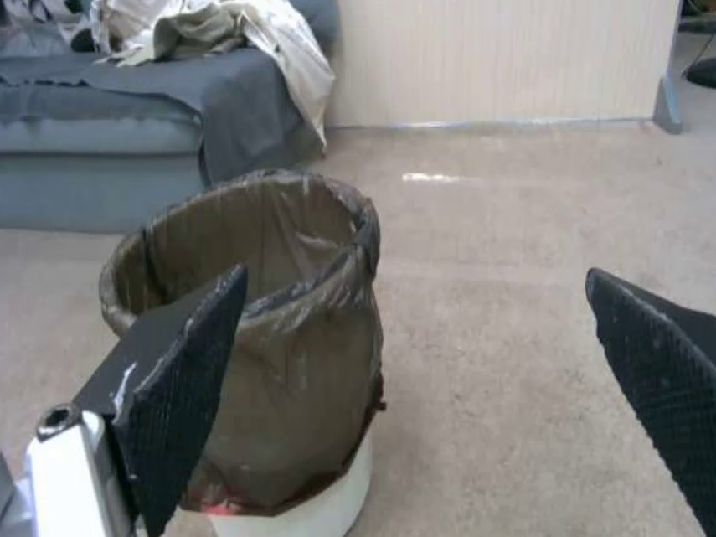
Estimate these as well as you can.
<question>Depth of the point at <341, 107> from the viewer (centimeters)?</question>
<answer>roughly 161 cm</answer>
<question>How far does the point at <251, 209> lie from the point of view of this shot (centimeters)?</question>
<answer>roughly 50 cm</answer>
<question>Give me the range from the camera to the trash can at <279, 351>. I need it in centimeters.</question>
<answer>roughly 30 cm</answer>
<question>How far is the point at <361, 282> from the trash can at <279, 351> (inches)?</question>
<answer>roughly 3 in</answer>
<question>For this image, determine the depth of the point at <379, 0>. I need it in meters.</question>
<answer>roughly 1.45 m</answer>
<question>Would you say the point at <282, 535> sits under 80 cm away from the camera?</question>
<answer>yes</answer>
